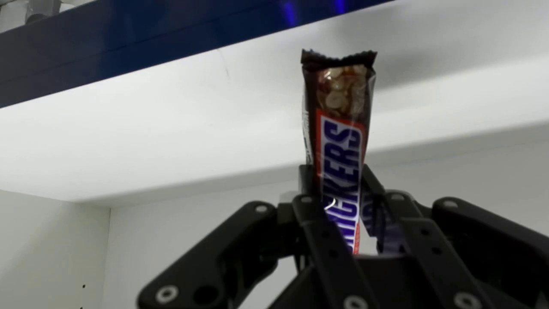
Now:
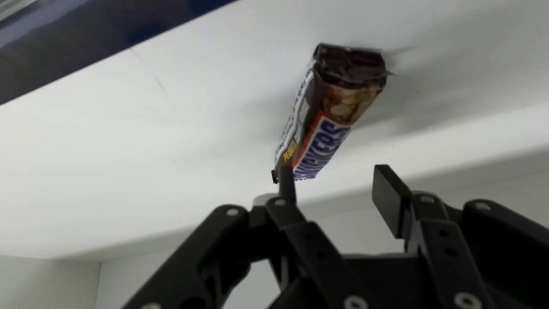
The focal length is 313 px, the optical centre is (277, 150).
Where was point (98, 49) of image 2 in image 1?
[195, 47]
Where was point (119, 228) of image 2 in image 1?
[143, 176]
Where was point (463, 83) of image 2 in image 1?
[432, 82]
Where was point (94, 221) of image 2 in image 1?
[126, 169]
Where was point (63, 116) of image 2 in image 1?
[150, 87]
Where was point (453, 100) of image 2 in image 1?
[425, 93]
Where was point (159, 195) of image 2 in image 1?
[189, 150]
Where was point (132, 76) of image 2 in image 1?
[211, 65]
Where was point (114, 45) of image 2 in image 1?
[208, 45]
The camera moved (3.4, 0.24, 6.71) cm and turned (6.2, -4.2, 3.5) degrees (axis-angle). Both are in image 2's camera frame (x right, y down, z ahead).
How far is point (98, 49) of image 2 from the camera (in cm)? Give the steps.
Match in image 1: (195, 47)
Lens distortion: small
With the camera's turn undone = (195, 47) rotated by (-6.2, 4.2, -3.5) degrees = (216, 89)
Shift in x = 216 - 98 = 118 px
Pixels from centre = 216 - 277 = -61 px
Depth = (focal length * move right - pixels from centre * move ahead) / shift = (313 * 3.4 - (-61) * 6.71) / 118 = (1064.2 - (-409.31)) / 118 = 1473.51 / 118 = 12.5 cm
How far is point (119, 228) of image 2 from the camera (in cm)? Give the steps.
Match in image 1: (143, 176)
Lens distortion: small
With the camera's turn undone = (143, 176) rotated by (-6.2, 4.2, -3.5) degrees = (170, 217)
Shift in x = 170 - 119 = 51 px
Pixels from centre = 170 - 277 = -107 px
Depth = (focal length * move right - pixels from centre * move ahead) / shift = (313 * 3.4 - (-107) * 6.71) / 51 = (1064.2 - (-717.97)) / 51 = 1782.17 / 51 = 34.9 cm
